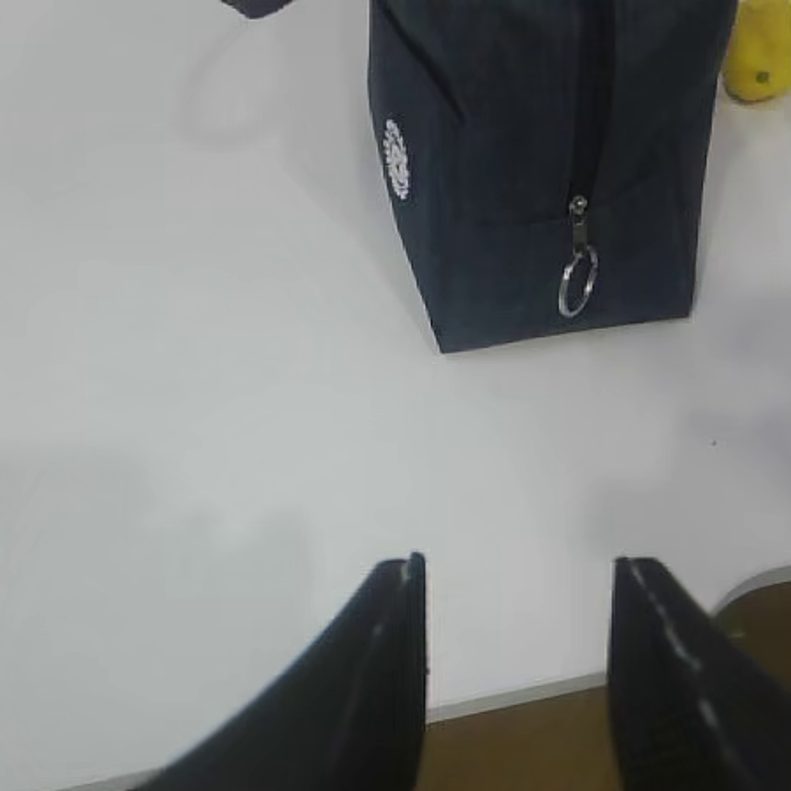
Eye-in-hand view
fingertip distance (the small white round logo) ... 32 cm
